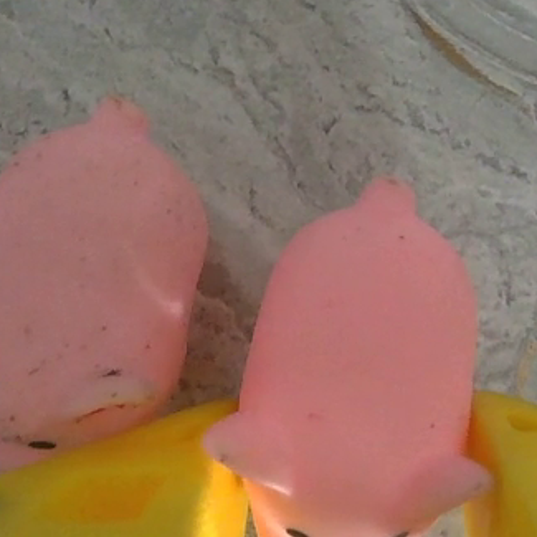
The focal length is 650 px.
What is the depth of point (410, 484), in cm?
7.2
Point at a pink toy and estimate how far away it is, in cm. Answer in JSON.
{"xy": [342, 440], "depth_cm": 7.3}
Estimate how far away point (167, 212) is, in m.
0.083
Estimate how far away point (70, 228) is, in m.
0.077
